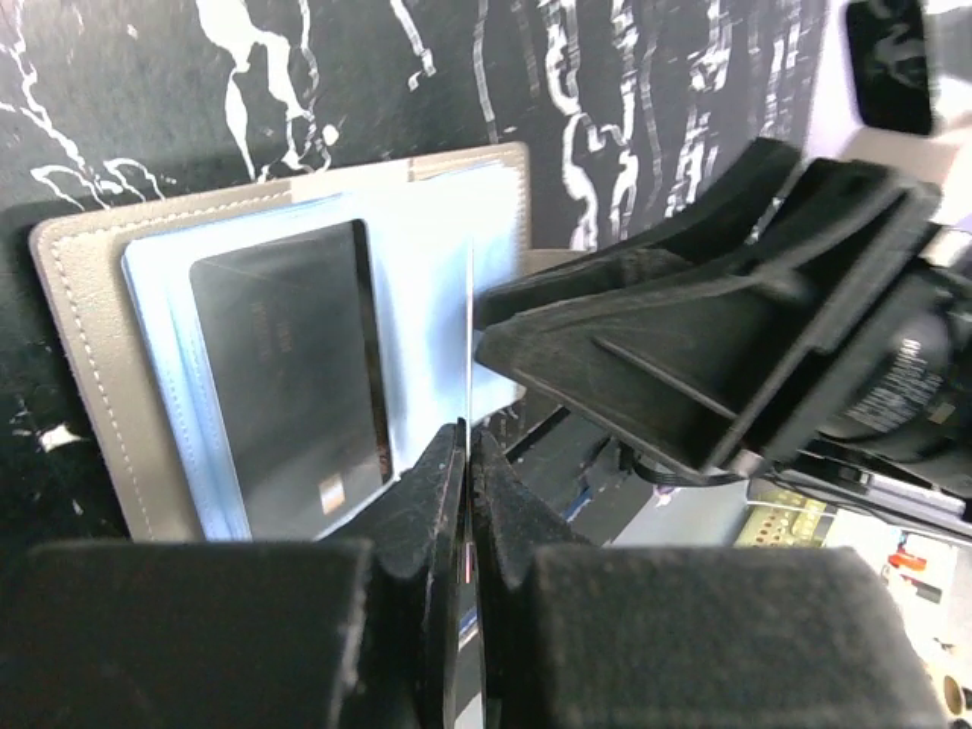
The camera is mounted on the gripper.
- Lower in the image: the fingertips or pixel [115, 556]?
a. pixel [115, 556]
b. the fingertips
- a
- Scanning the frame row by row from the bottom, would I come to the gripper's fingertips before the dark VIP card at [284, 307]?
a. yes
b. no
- a
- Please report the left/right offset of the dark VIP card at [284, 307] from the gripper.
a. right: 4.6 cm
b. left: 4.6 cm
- b
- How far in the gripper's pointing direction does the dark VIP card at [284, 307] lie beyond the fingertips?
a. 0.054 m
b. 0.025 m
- b
